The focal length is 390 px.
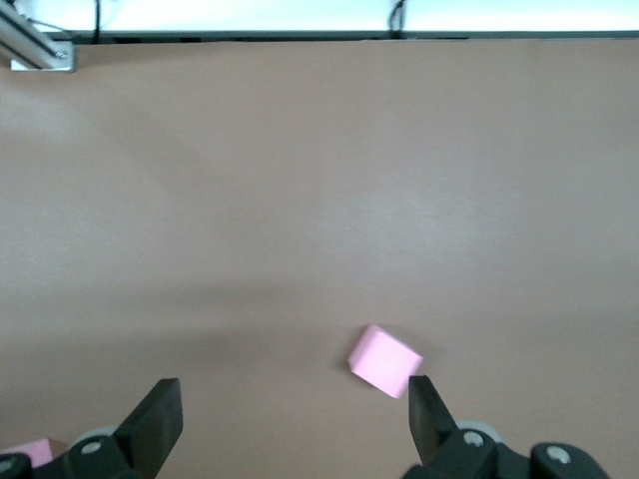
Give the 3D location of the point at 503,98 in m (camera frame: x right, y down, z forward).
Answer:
(0.258, -0.203, 0.544)

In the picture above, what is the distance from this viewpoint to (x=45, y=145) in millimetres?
529

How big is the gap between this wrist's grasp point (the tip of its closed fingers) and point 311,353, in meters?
0.374

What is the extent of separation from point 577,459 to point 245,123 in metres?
0.522

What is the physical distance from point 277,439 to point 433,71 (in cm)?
55.6

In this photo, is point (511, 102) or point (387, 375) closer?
point (387, 375)

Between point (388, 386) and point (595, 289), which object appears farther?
point (595, 289)

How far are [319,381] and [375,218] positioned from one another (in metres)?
0.237

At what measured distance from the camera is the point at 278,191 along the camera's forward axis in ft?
1.751

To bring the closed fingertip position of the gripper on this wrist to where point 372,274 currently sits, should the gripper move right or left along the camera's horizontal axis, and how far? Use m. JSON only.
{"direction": "right", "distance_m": 0.081}

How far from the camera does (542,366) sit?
0.533m

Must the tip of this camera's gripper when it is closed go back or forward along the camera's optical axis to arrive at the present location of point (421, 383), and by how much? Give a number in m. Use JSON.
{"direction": "back", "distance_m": 0.026}

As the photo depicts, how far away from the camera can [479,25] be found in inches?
21.60

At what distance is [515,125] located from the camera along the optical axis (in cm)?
54.3

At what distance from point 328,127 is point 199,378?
38.9 cm

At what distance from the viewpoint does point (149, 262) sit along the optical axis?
1.727 ft

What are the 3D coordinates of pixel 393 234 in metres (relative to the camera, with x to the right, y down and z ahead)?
(0.099, -0.010, 0.535)

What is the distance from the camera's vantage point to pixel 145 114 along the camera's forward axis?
1.755ft

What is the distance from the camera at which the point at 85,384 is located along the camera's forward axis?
0.520 meters

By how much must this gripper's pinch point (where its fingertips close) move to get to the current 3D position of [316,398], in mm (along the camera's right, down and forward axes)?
(3, 155, 361)

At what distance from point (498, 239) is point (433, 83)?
239mm

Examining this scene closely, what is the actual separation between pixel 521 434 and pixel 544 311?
17.3cm

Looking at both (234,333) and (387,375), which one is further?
(234,333)

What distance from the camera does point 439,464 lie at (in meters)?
0.091

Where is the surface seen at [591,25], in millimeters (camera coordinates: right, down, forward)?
(387, -310, 550)
